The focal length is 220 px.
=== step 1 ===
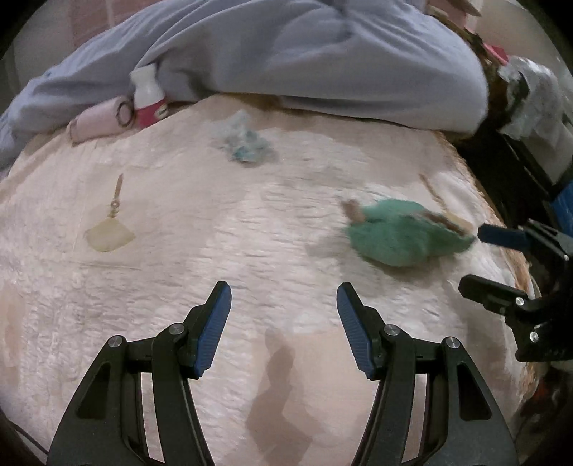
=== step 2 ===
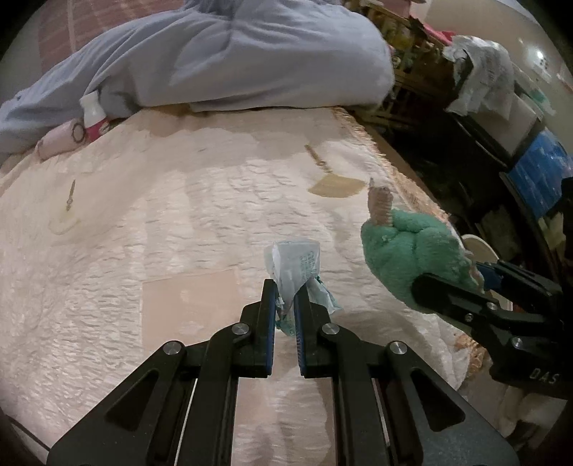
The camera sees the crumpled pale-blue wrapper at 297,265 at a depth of 10 centimeters.
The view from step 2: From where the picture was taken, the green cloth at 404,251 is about 10 centimeters away.
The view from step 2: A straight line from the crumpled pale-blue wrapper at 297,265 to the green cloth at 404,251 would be 6 centimeters long.
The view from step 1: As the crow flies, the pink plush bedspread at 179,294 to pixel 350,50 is 28 centimeters.
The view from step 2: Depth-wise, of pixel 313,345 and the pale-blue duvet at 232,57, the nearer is pixel 313,345.
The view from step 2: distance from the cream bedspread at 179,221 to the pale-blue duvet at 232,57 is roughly 22 centimeters
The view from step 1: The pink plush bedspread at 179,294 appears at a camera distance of 16 centimeters.
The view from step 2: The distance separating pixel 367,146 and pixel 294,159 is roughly 12 centimeters.
